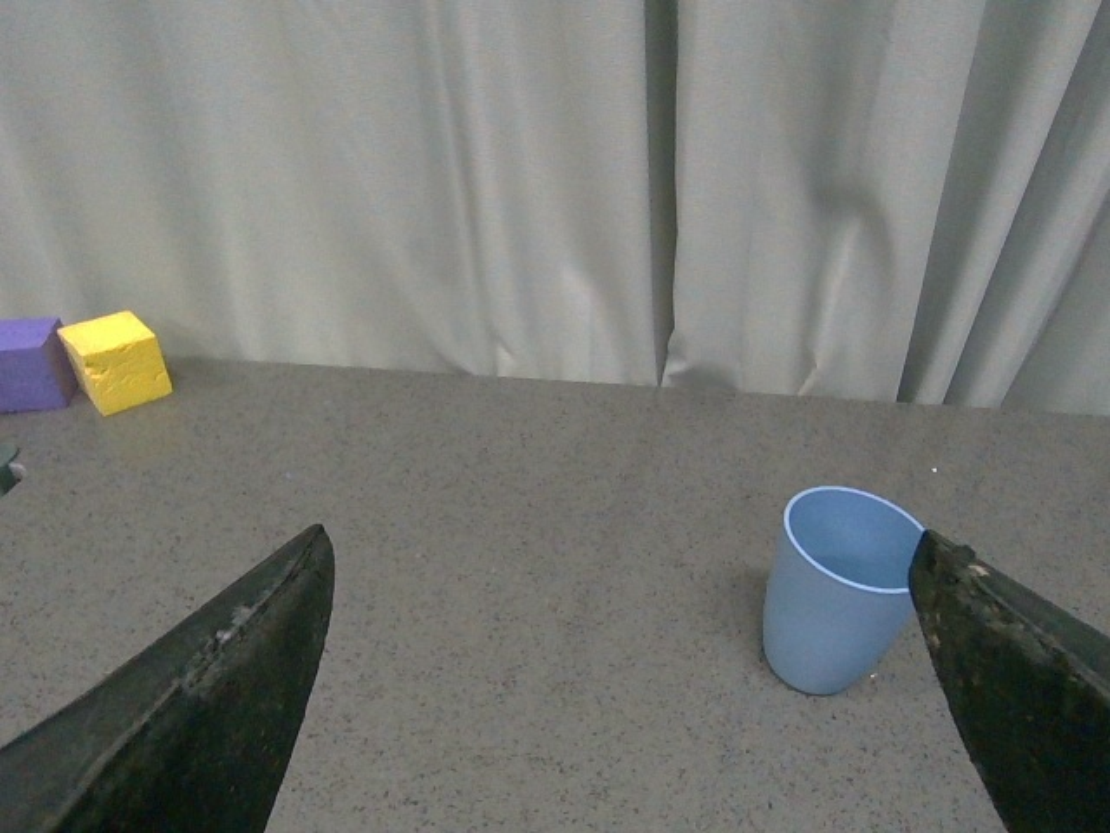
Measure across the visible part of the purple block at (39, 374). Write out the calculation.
Physical size ≈ 8.1 cm
Edge pixels: (39, 318), (39, 410)
Apparent size = 410 − 318 = 92 px
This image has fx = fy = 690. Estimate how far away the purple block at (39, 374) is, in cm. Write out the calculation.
Distance from the camera = focal length × physical size ÷ apparent size = 690 × 8.1 ÷ 92 = 60.8 cm
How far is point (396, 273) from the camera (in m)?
0.631
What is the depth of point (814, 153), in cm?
56.3
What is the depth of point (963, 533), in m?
0.511
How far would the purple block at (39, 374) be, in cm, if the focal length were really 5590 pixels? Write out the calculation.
Distance from the camera = focal length × physical size ÷ apparent size = 5590 × 8.1 ÷ 92 = 492.2 cm
